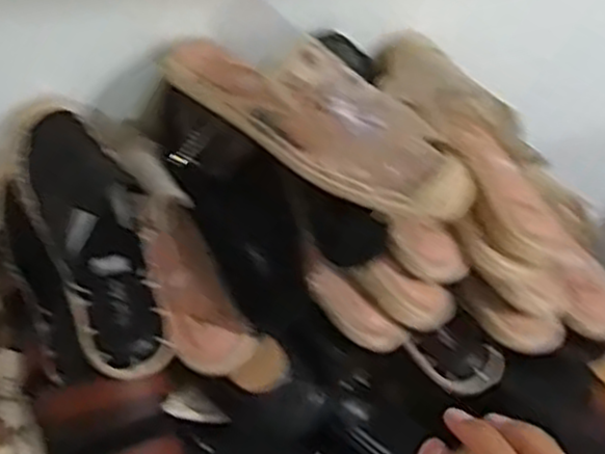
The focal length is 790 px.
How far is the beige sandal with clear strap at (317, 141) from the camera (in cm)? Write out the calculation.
Edges: (200, 41), (454, 220)
Real size ~ 24.3 cm
Size in the image = sqrt((454 - 200)**2 + (220 - 41)**2) = 311 px
Distance = focal length * real size / size in the image = 790 * 24.3 / 311 = 61.7 cm
